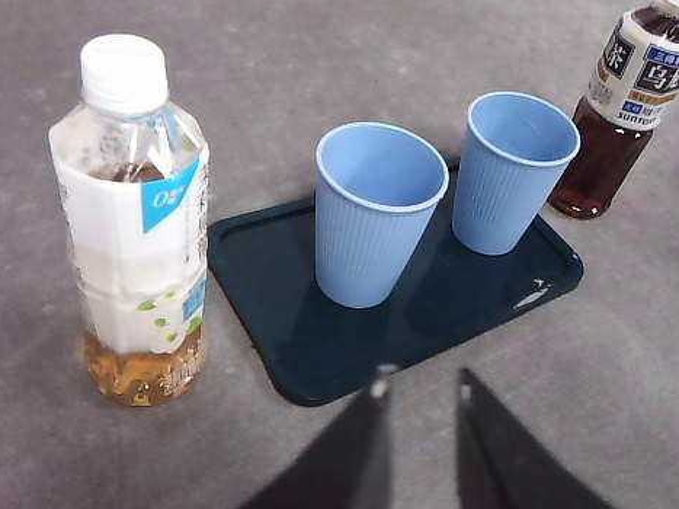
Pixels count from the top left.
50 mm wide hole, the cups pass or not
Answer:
no
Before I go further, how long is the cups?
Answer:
about 120 mm
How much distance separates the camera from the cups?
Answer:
about 390 mm
